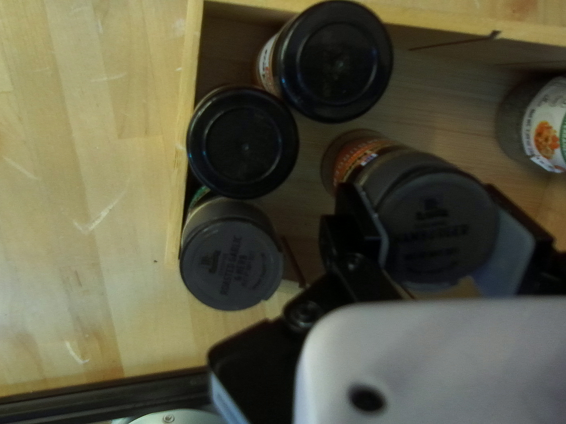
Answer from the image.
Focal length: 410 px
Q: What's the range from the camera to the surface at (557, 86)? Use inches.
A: around 9.9 in
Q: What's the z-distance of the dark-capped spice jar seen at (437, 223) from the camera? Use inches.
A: around 5.6 in
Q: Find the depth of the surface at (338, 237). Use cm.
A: around 14.9 cm
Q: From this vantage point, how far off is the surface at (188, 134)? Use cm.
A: around 15.6 cm
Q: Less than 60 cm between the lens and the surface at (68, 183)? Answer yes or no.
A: yes
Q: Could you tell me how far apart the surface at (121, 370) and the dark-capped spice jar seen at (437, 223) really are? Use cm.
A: around 27.1 cm
